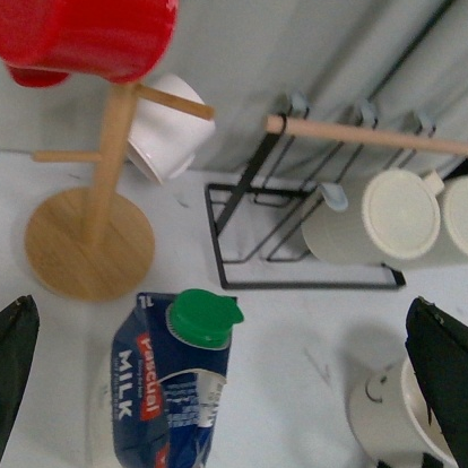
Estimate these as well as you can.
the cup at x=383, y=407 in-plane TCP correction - right 166 mm; down 260 mm
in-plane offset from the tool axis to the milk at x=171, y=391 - left 9 mm; down 97 mm
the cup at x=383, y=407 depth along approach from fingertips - 159 mm
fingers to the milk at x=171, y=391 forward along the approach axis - 50 mm
